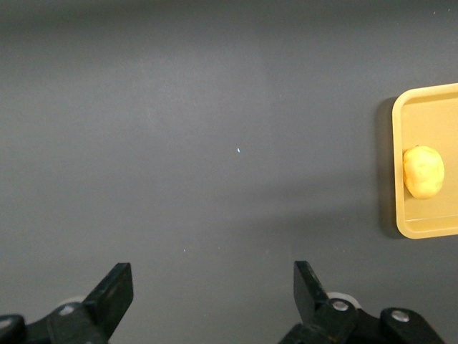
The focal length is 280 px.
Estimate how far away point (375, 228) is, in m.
0.526
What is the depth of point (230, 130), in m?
0.504
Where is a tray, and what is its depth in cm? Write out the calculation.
Pixel: (398, 172)
Opposite edges: (424, 87), (424, 238)
Span in pixels = 238 − 87 = 151 px
Physical span ≈ 26.8 cm
Distance from the camera = focal length × physical span ÷ span in pixels = 280 × 26.8 ÷ 151 = 49.7 cm
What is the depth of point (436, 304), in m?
0.546
